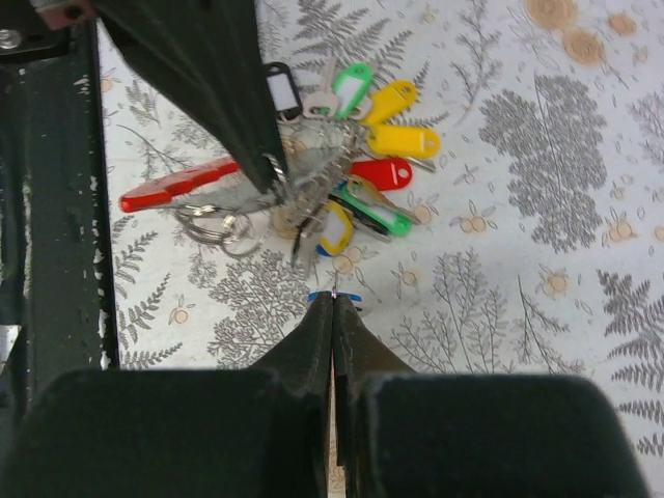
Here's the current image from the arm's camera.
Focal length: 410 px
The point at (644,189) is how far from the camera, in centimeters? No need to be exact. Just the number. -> 27
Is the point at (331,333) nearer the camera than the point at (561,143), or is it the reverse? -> point at (331,333)
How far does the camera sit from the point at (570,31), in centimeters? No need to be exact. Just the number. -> 30
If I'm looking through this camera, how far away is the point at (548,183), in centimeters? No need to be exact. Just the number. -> 27
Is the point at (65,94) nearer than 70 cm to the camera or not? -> Yes
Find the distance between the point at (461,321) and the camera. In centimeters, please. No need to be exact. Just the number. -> 24
